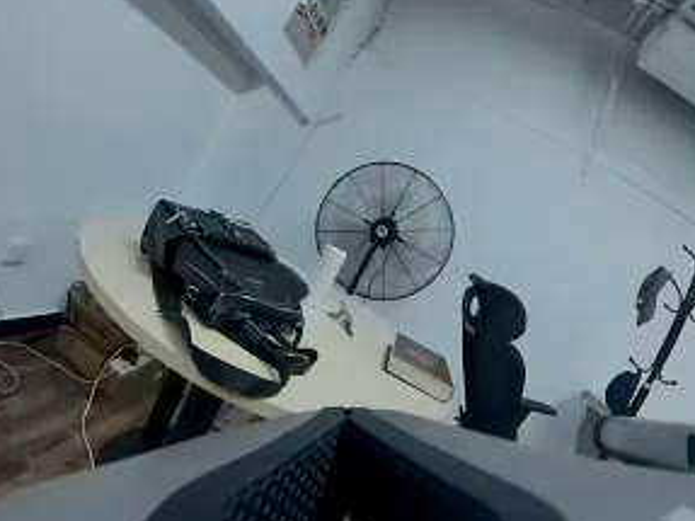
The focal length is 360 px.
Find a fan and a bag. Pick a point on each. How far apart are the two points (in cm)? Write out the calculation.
Fan: at (388, 216), depth ~ 197.1 cm
Bag: at (209, 260), depth ~ 56.8 cm
Gap in the image plane ~ 51.6 cm
Depth gap = 197.1 - 56.8 = 140.3 cm
Total distance = sqrt(gap in the image plane**2 + depth gap**2) = sqrt(51.6**2 + 140.3**2) = 149.5 cm
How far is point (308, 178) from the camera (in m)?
2.252
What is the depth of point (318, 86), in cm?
208.0
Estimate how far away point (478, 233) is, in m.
2.072
